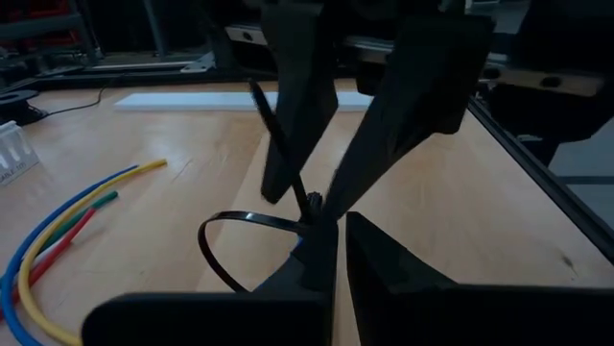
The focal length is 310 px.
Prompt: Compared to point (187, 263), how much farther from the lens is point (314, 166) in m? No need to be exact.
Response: 0.09

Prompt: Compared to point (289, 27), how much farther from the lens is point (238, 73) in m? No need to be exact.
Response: 0.40

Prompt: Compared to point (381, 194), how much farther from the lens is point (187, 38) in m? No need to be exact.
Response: 2.97

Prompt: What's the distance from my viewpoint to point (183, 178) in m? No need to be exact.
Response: 0.29

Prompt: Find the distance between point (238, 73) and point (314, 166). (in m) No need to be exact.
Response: 0.31

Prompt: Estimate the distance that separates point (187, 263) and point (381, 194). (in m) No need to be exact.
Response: 0.15

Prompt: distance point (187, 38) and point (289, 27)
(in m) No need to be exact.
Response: 3.61

